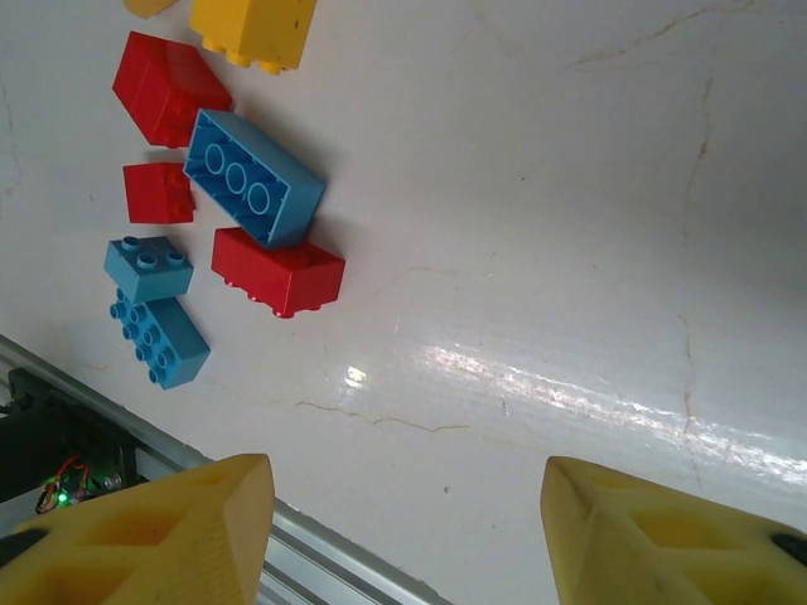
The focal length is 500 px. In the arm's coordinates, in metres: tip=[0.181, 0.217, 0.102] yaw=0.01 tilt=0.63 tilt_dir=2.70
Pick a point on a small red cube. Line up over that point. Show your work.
Small red cube: at (158, 188)
Where the gripper would land: (555, 355)
Offset right in the image ≈ -0.204 m
Offset up in the image ≈ 0.059 m
Image right, in the arm's axes = (cos(yaw), sin(yaw)) = (cos(0.01), sin(0.01)) = (1.000, 0.010)
Image up, in the arm's axes = (-sin(yaw), cos(yaw)) = (-0.010, 1.000)
Move = offset right × image right + offset up × image up = -0.204 × (1.000, 0.010) + 0.059 × (-0.010, 1.000) = (-0.205, 0.057) m
Goal = tip + move = (0.181, 0.217) + (-0.205, 0.057) = (-0.024, 0.274) m
Distance to move = √((-0.205)² + 0.057²) = 0.213 m
Lined up to begin with (within 0.02 m)? 0.213 ≥ 0.02, so no
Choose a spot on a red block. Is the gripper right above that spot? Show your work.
Red block: at (167, 82)
Where the gripper would land: (555, 355)
Offset right in the image ≈ -0.163 m
Offset up in the image ≈ 0.103 m
Image right, in the arm's axes = (cos(yaw), sin(yaw)) = (cos(0.01), sin(0.01)) = (1.000, 0.010)
Image up, in the arm's axes = (-sin(yaw), cos(yaw)) = (-0.010, 1.000)
Move = offset right × image right + offset up × image up = -0.163 × (1.000, 0.010) + 0.103 × (-0.010, 1.000) = (-0.164, 0.101) m
Goal = tip + move = (0.181, 0.217) + (-0.164, 0.101) = (0.017, 0.318) m
Distance to move = √((-0.164)² + 0.101²) = 0.193 m
Lined up (within 0.02 m)? 0.193 ≥ 0.02, so no
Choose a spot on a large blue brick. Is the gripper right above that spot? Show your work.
Large blue brick: at (169, 343)
Where the gripper would land: (555, 355)
Offset right in the image ≈ -0.205 m
Offset up in the image ≈ -0.025 m (measured parallel to the ground, though from here the point appears above the landing spot)
Image right, in the arm's axes = (cos(yaw), sin(yaw)) = (cos(0.01), sin(0.01)) = (1.000, 0.010)
Image up, in the arm's axes = (-sin(yaw), cos(yaw)) = (-0.010, 1.000)
Move = offset right × image right + offset up × image up = -0.205 × (1.000, 0.010) + (-0.025) × (-0.010, 1.000) = (-0.205, -0.027) m
Goal = tip + move = (0.181, 0.217) + (-0.205, -0.027) = (-0.024, 0.190) m
Distance to move = √((-0.205)² + (-0.027)²) = 0.207 m
Lined up (within 0.02 m)? 0.207 ≥ 0.02, so no
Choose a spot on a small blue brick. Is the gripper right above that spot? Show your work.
Small blue brick: at (256, 182)
Where the gripper would land: (555, 355)
Offset right in the image ≈ -0.123 m
Offset up in the image ≈ 0.060 m
Image right, in the arm's axes = (cos(yaw), sin(yaw)) = (cos(0.01), sin(0.01)) = (1.000, 0.010)
Image up, in the arm's axes = (-sin(yaw), cos(yaw)) = (-0.010, 1.000)
Move = offset right × image right + offset up × image up = -0.123 × (1.000, 0.010) + 0.060 × (-0.010, 1.000) = (-0.124, 0.059) m
Goal = tip + move = (0.181, 0.217) + (-0.124, 0.059) = (0.057, 0.276) m
Distance to move = √((-0.124)² + 0.059²) = 0.137 m
Lined up (within 0.02 m)? 0.137 ≥ 0.02, so no
